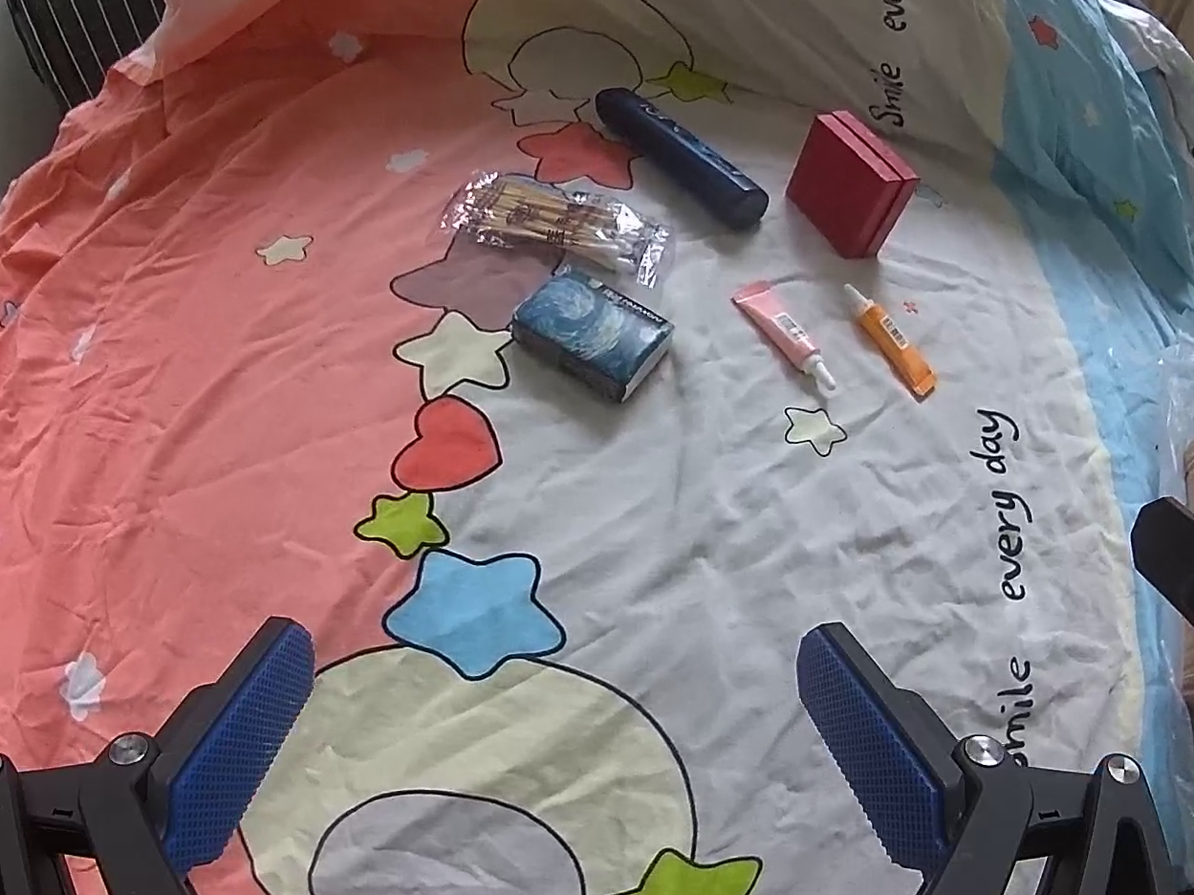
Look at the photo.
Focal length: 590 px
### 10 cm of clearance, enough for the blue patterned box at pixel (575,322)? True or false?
true

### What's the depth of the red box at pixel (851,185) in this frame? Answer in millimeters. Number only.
291

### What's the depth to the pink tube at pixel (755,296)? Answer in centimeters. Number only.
30.2

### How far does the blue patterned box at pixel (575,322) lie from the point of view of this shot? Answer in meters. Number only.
0.263

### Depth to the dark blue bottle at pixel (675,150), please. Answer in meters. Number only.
0.321

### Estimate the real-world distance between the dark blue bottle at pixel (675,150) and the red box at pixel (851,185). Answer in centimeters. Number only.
10.9

